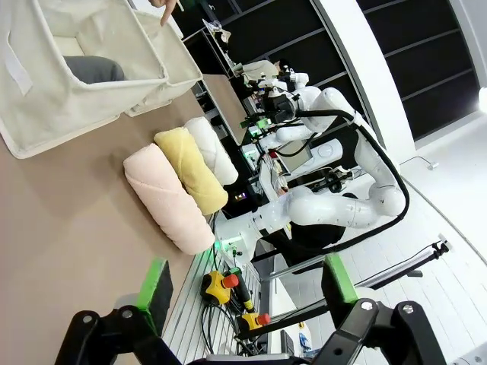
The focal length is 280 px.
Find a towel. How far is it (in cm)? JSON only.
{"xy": [151, 175], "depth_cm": 43.4}
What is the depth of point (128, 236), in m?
0.397
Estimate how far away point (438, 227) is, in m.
2.714
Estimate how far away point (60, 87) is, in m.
0.217
